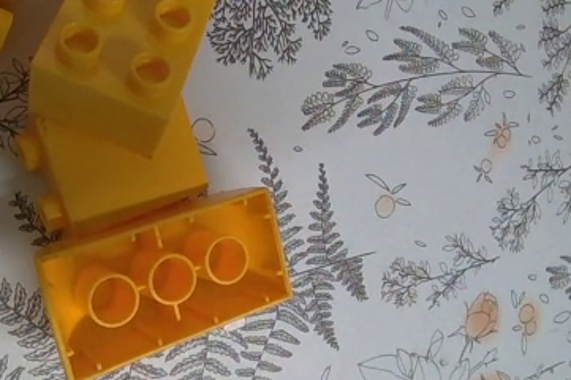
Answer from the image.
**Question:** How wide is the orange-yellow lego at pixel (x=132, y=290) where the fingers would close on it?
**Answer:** 3.3 cm.

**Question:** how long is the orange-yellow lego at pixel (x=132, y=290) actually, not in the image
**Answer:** 6.3 cm.

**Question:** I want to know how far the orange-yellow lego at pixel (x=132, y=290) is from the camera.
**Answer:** 15.1 cm.

